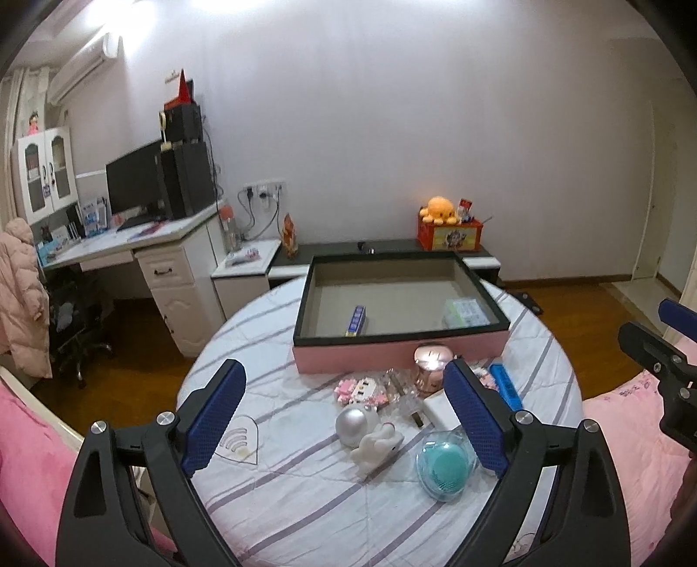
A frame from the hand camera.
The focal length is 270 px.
additional distance the surface at 212,321 beyond the surface at 434,384	953 mm.
the surface at 202,201 depth value	1213 mm.
range to the surface at 391,62	1030 mm.
